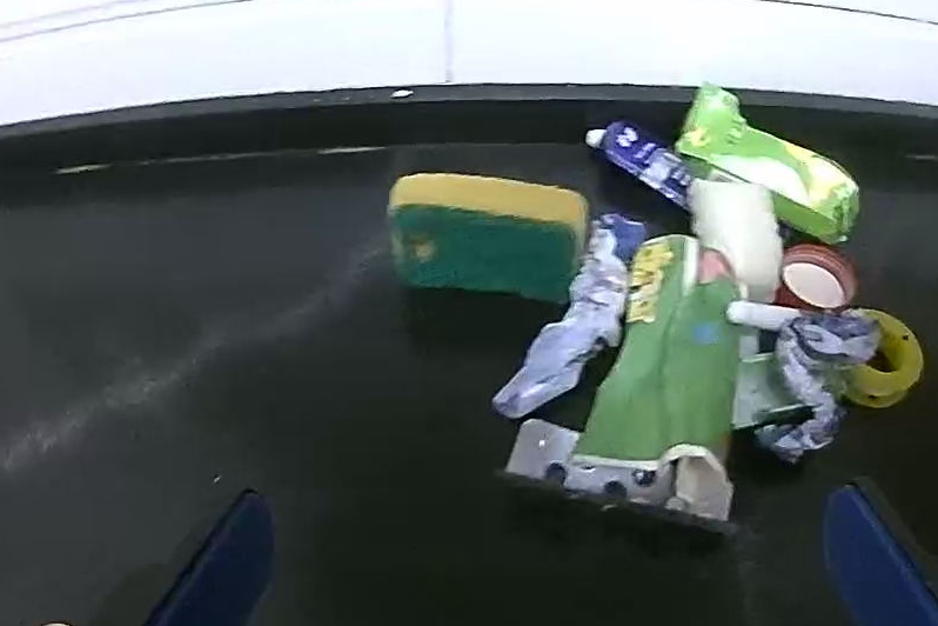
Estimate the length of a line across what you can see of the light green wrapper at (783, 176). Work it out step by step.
Physical span ≈ 13.1 cm
Edge pixels: (686, 112), (855, 224)
Span in pixels = √((855 - 686)² + (224 - 112)²) = 203 px
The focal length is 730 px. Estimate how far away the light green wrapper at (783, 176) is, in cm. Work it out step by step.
Distance = focal length · physical span / span in pixels = 730 · 13.1 / 203 = 47.1 cm
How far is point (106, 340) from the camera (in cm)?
37.0
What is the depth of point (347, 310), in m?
0.396
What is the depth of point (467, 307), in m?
0.402
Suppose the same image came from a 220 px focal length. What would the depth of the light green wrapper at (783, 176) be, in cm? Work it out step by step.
Distance = focal length · physical span / span in pixels = 220 · 13.1 / 203 = 14.2 cm
